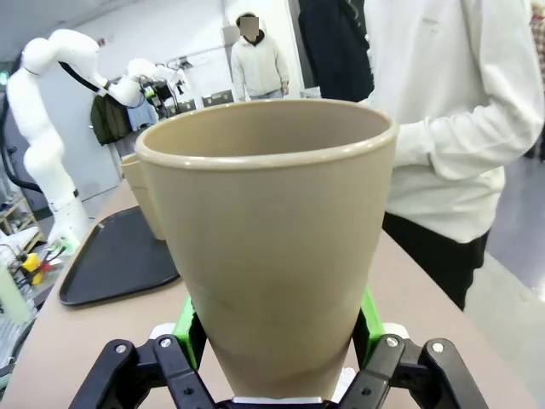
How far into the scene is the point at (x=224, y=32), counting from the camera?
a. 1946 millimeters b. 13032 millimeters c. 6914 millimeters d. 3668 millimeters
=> d.
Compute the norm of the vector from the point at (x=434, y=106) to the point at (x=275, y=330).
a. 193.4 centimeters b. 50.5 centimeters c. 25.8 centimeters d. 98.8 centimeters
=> b.
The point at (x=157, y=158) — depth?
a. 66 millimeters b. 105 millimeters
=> a.
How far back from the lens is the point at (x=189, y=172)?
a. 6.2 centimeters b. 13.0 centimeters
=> a.
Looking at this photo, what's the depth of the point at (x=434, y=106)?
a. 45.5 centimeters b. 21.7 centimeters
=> a.
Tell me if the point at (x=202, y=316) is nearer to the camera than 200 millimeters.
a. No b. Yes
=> b.
